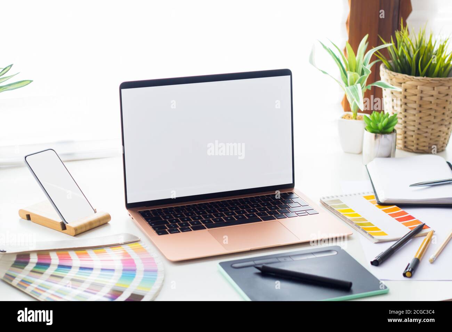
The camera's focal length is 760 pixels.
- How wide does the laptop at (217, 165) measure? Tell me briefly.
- The laptop at (217, 165) has a width of 0.35 metres.
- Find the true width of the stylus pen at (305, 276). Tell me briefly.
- The stylus pen at (305, 276) has a width of 0.01 metres.
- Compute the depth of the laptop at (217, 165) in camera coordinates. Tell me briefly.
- In camera coordinates, the laptop at (217, 165) has a depth of 1.26 metres.
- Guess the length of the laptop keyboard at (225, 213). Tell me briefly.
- The longest visible dimension of the laptop keyboard at (225, 213) is 0.27 metres.
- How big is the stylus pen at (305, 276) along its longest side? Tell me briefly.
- The span of the stylus pen at (305, 276) along its longest direction is 0.13 metres.
